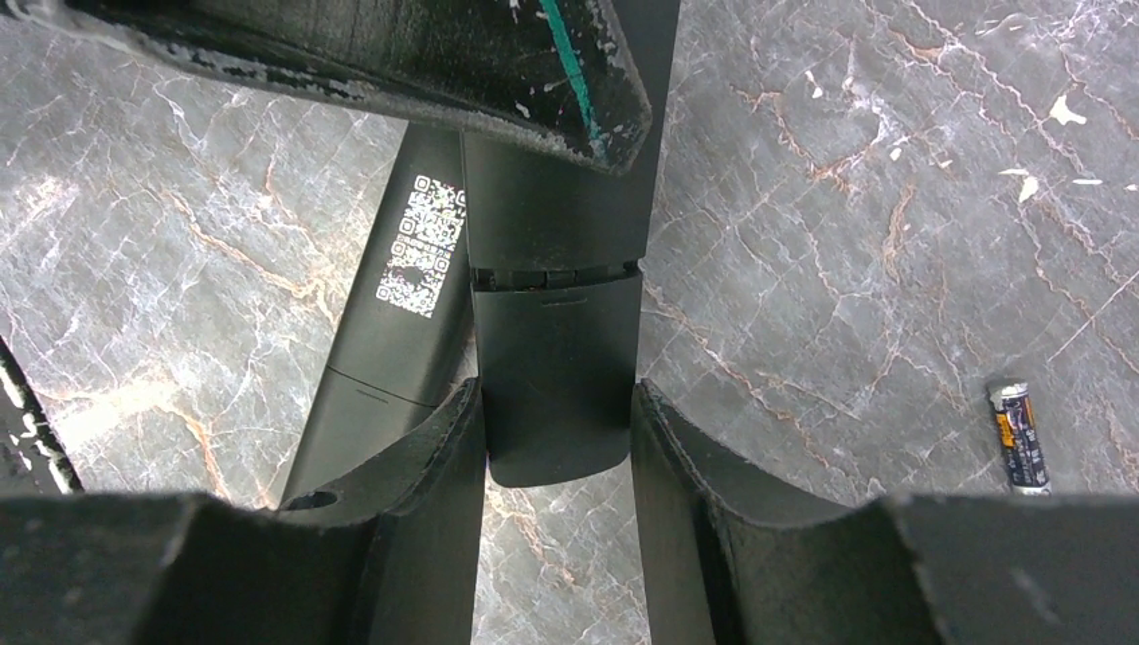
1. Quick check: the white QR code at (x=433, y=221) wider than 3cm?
no
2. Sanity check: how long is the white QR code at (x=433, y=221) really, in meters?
Probably 0.040m.
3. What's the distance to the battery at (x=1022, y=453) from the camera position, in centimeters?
Estimated at 17.6cm.
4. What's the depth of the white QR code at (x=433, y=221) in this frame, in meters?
That's 0.177m.
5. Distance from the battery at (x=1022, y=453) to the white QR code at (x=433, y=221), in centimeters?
It's about 19.4cm.
